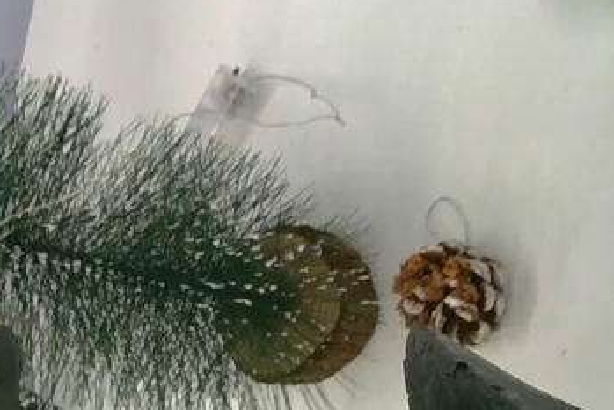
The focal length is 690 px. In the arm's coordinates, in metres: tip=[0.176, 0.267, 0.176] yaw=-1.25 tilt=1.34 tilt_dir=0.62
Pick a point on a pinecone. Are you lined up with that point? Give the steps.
Pinecone: at (447, 287)
Where the gripper would land if lowered vertically: (561, 399)
Error right in the picture ≈ -0.021 m
Error up in the picture ≈ 0.041 m
Picture right, in the arm's axes = (cos(yaw), sin(yaw)) = (cos(-1.25), sin(-1.25)) = (0.315, -0.949)
Picture up, in the arm's axes = (-sin(yaw), cos(yaw)) = (0.949, 0.315)
Move = error right × picture right + error up × picture up = -0.021 × (0.315, -0.949) + 0.041 × (0.949, 0.315) = (0.032, 0.033) m
New position = tip + move = (0.176, 0.267) + (0.032, 0.033) = (0.208, 0.300) m
Length of the move = √(0.032² + 0.033²) = 0.046 m
Lined up (within 0.02 m)? 0.046 ≥ 0.02, so no
